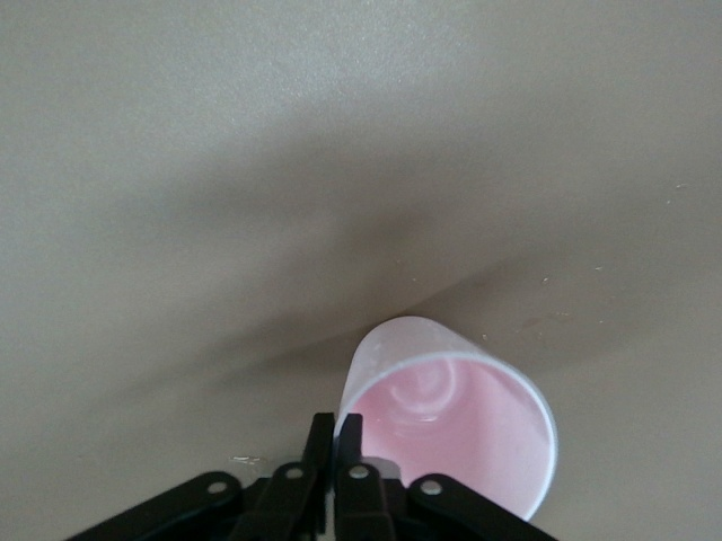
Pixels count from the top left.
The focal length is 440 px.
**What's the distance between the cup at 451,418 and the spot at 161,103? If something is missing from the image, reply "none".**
19.4 cm

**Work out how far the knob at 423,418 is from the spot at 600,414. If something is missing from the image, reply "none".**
none

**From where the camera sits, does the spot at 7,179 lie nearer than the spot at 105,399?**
Yes

